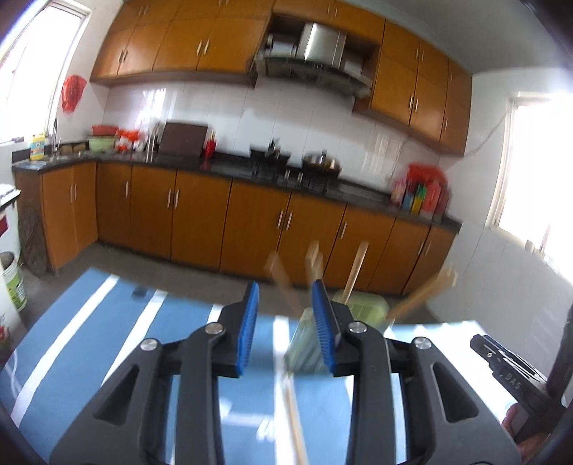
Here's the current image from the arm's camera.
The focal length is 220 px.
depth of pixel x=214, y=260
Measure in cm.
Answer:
The camera is 144.8 centimetres from pixel x=214, y=260.
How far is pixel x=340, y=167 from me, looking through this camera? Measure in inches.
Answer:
It's about 58.6 inches away.
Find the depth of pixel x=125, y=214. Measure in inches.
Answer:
It's roughly 50.0 inches from the lens.
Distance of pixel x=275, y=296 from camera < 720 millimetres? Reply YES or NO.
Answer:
NO
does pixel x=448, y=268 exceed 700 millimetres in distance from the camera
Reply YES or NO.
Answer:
YES
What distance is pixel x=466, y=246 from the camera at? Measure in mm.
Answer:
About 1362 millimetres.
